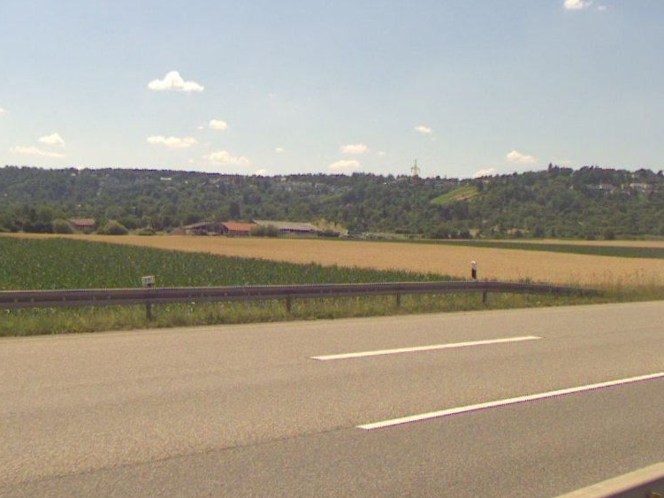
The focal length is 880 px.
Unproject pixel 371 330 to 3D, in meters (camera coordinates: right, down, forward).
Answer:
(0.74, 1.53, 17.24)

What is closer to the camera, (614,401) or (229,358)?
(614,401)

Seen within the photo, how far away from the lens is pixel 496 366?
12.0 meters

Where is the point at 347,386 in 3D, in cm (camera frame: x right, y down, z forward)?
(14, 150, 995)

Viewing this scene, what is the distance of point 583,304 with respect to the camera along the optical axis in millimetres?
27111

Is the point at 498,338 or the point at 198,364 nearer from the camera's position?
the point at 198,364

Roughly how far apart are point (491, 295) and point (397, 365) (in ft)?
48.7

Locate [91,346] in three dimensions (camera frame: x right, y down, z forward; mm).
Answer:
(-3758, 1461, 13375)

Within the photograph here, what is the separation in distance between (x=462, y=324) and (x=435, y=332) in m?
2.21

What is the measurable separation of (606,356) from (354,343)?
385 cm

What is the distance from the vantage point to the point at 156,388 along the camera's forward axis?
9.48 meters

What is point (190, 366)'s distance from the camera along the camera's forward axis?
11.2 metres

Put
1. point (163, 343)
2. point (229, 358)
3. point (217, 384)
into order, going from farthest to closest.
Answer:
point (163, 343), point (229, 358), point (217, 384)

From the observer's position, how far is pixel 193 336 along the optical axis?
1524 centimetres

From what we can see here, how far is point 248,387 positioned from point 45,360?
342 centimetres

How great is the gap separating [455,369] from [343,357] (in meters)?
1.76

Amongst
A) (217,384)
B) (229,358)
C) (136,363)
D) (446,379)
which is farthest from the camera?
(229,358)

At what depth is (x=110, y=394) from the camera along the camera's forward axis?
902 cm

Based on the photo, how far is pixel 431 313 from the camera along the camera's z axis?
22.1 m

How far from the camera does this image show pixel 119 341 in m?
14.2

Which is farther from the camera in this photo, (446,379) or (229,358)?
(229,358)

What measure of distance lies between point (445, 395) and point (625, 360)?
189 inches

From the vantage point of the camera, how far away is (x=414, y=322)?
1929 cm
